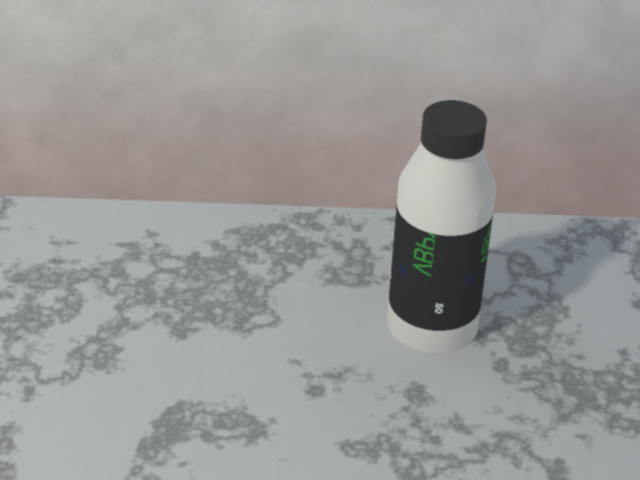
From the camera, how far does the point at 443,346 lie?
2.656 ft

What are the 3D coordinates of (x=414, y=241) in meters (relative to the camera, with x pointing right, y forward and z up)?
(0.045, 0.774, -0.001)

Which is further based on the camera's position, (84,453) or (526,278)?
(526,278)

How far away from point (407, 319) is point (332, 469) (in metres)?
0.096

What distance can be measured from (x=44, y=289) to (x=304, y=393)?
15.4cm

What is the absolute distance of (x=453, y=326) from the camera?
0.803m

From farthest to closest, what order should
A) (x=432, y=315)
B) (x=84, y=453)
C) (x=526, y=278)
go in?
(x=526, y=278), (x=432, y=315), (x=84, y=453)

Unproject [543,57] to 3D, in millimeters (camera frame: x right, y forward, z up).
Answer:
(129, 933, 106)

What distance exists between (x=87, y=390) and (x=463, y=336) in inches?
7.44

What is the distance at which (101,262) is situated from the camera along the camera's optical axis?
858mm

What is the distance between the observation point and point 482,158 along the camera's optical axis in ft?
2.493

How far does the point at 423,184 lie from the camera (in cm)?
75.8

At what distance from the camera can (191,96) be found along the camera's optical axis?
0.952 metres

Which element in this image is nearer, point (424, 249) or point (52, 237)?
point (424, 249)

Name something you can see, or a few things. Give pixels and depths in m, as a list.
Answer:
- bottle (442, 232): 0.764 m

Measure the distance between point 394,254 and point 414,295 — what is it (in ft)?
0.074

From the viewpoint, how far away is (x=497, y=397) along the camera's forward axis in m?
0.789

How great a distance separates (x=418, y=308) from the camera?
797mm
